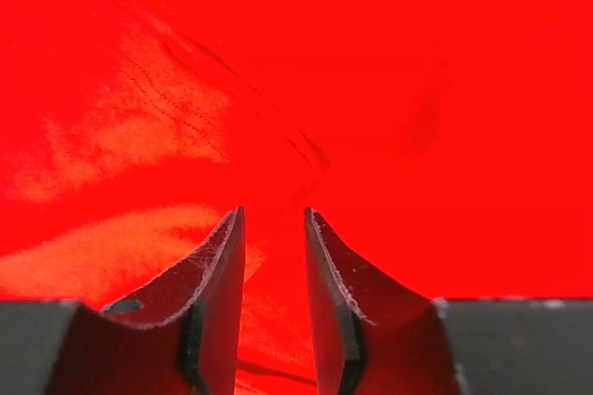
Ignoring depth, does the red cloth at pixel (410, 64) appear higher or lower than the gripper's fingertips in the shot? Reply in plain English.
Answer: The red cloth at pixel (410, 64) is higher in the shot.
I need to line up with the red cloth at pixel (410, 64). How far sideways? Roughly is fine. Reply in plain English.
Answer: 5 cm to the right, roughly.
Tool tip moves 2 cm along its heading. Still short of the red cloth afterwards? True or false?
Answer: true
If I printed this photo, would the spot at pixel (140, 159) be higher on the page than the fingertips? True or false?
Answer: True.
